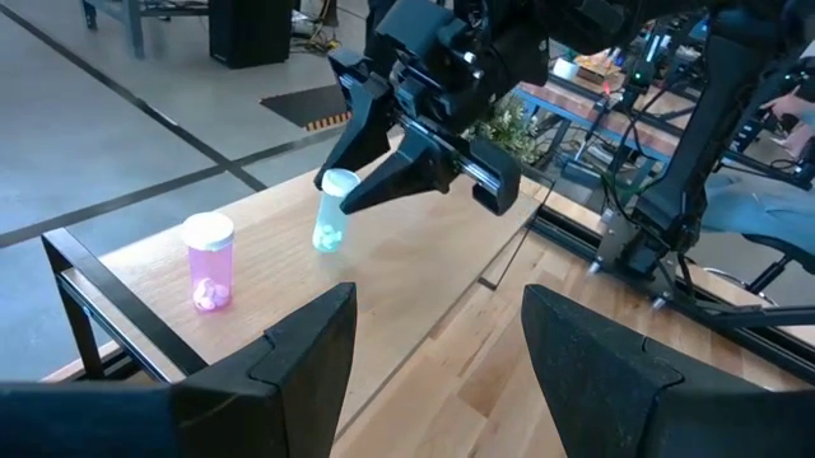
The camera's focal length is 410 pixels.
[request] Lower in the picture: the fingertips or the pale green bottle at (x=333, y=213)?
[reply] In the picture, the fingertips appear lower than the pale green bottle at (x=333, y=213).
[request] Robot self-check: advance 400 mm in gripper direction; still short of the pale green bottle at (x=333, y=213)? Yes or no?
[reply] no
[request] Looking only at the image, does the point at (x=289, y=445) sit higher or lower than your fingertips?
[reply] The point at (x=289, y=445) is lower in the image.
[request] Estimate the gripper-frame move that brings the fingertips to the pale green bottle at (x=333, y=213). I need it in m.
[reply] Move 0.067 m left, 0.034 m down and 0.191 m forward.
